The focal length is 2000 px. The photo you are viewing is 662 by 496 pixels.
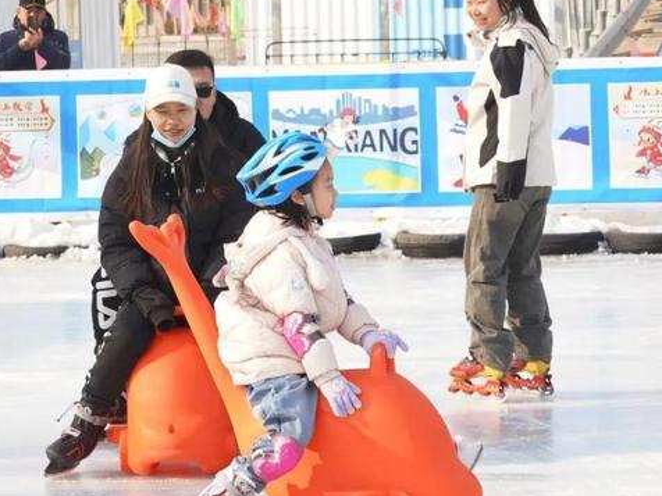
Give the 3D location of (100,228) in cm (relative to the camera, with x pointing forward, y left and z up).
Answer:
(589, 68, 6)

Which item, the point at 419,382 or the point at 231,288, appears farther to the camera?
the point at 419,382

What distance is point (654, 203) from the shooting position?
12159mm

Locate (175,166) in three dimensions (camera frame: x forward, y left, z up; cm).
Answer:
(583, 45, 24)

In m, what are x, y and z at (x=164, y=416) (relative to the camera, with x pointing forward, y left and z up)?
(5.56, 0.46, -0.47)

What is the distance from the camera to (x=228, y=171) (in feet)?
19.3

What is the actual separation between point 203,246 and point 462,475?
141 cm

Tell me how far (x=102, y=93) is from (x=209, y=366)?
786 centimetres

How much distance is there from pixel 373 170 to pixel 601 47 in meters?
7.32

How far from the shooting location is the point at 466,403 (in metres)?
6.82

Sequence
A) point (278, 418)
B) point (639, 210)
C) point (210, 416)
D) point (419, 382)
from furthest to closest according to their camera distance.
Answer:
point (639, 210) → point (419, 382) → point (210, 416) → point (278, 418)

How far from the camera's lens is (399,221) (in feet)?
40.4

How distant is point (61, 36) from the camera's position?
509 inches

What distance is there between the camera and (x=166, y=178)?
585 cm

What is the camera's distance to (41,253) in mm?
12233

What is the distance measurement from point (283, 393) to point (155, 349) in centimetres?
107

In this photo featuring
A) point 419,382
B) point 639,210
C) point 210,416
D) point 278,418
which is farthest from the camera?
point 639,210

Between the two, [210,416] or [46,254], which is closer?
[210,416]

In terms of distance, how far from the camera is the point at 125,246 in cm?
584

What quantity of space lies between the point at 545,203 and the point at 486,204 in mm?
315

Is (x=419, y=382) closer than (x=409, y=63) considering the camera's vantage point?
Yes

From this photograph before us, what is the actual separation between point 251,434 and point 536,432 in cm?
161

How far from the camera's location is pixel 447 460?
15.7 feet
